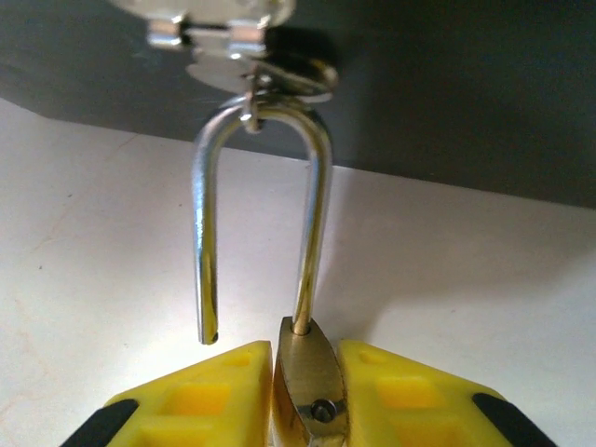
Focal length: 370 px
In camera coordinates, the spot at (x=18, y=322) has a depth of 0.132 m.
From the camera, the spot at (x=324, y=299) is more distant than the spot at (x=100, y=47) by 0.040 m.
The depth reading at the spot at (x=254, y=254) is 0.113 m.
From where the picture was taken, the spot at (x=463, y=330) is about 0.097 m away.
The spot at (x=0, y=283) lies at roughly 0.136 m from the camera.
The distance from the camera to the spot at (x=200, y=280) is 0.081 m.
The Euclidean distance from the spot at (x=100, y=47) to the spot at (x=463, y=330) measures 0.106 m.
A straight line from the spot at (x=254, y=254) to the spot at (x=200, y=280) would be 0.033 m long.
